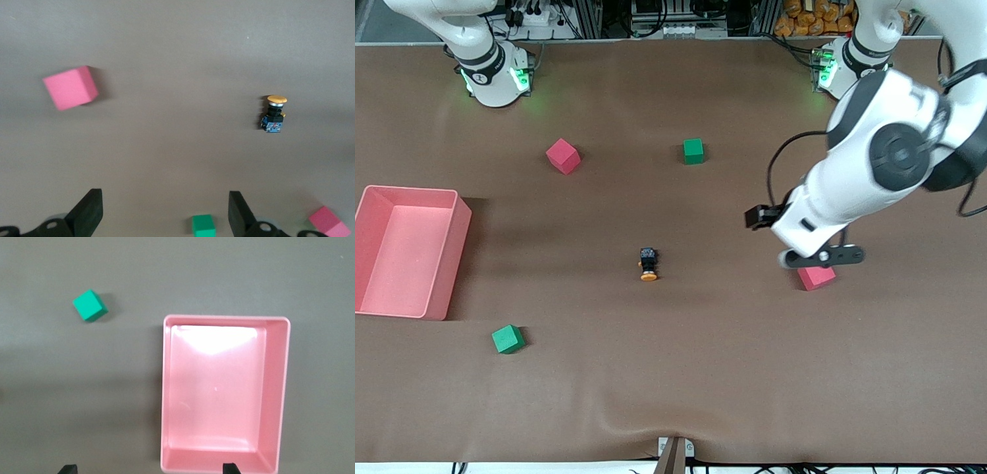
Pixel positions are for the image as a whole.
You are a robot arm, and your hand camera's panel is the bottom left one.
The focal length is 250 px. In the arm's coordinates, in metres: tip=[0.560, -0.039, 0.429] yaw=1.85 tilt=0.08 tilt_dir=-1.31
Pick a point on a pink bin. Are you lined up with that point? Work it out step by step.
Pink bin: at (278, 396)
Going straight down, the gripper lands at: (175, 382)
Gap right in the picture ≈ 0.215 m
Gap up in the picture ≈ -0.020 m
Picture right, in the arm's axes = (cos(yaw), sin(yaw)) = (cos(1.85), sin(1.85)) = (-0.276, 0.961)
Picture up, in the arm's axes = (-sin(yaw), cos(yaw)) = (-0.961, -0.276)
Move = gap right · picture right + gap up · picture up = 0.215 · (-0.276, 0.961) + (-0.020) · (-0.961, -0.276) = (-0.040, 0.212) m
Goal = tip + move = (0.560, -0.039) + (-0.040, 0.212) = (0.520, 0.173) m
Length of the move = √((-0.040)² + 0.212²) = 0.216 m
Lined up (within 0.02 m)? 0.216 ≥ 0.02, so no
